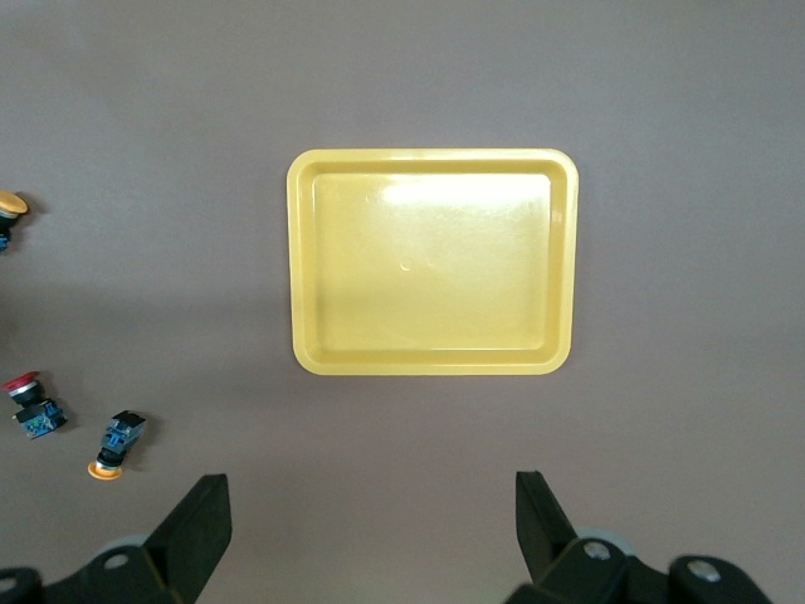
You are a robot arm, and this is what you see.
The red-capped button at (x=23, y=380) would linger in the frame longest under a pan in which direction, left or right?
Left
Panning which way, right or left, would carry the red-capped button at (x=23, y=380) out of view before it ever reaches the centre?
Right
